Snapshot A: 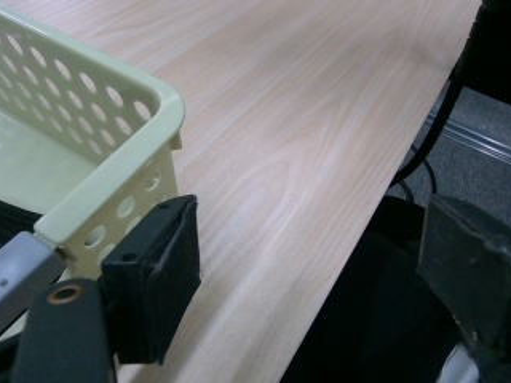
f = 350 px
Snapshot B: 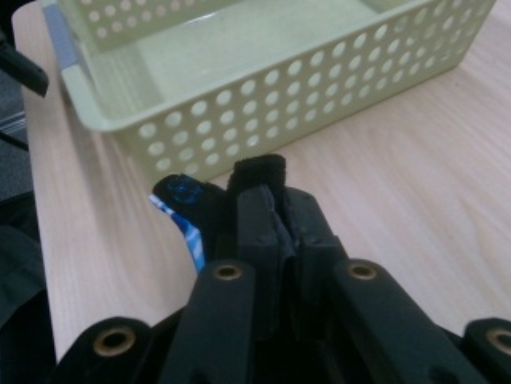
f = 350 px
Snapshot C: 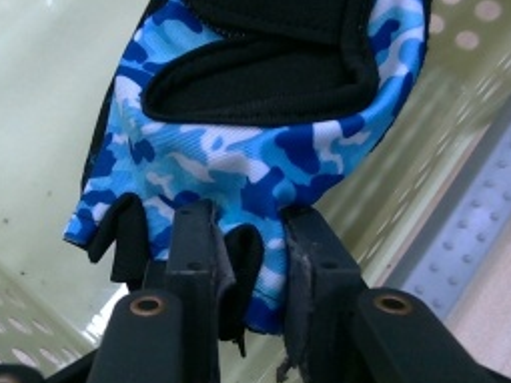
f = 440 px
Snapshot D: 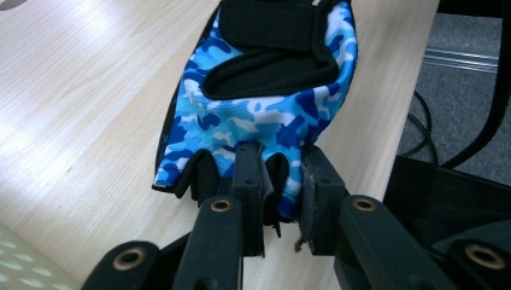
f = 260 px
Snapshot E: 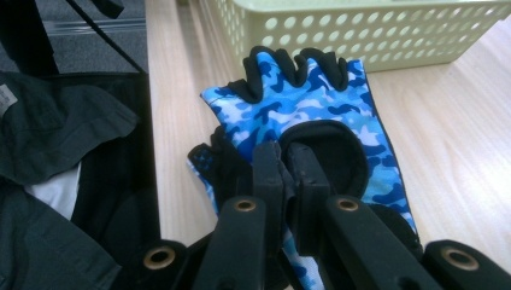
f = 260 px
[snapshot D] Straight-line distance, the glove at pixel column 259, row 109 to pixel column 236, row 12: 4.3 cm.
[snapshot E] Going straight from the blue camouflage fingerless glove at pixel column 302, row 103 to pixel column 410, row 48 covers 21.5 cm.
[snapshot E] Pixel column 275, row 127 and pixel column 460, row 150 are 22.8 cm apart.
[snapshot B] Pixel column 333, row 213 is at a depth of 22.7 cm.
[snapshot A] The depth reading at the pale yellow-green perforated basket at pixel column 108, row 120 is 16.3 cm.
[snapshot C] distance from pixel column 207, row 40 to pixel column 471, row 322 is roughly 14.3 cm
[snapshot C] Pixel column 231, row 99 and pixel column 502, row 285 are 14.1 cm apart.
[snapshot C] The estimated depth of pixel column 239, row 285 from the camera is 9.0 cm.
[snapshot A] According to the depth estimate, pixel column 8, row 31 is 16.2 cm from the camera.
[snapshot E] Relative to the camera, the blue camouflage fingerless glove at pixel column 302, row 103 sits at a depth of 11.9 cm.
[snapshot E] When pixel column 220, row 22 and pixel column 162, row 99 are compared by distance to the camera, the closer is pixel column 162, row 99.
